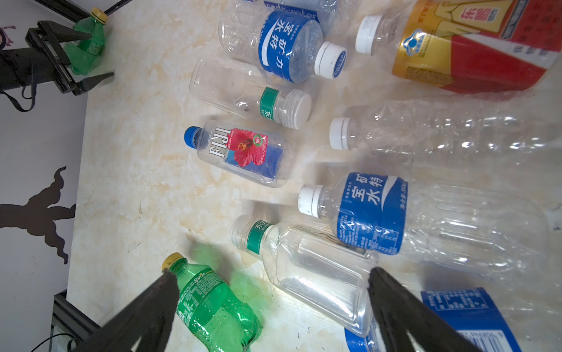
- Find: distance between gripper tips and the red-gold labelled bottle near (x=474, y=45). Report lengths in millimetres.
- 200 millimetres.
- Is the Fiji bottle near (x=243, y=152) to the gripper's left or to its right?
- Left.
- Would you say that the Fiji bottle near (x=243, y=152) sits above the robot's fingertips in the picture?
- Yes.
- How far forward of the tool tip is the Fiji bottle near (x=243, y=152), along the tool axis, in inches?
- 6.0 inches.
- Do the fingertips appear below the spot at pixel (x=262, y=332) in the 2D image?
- No.
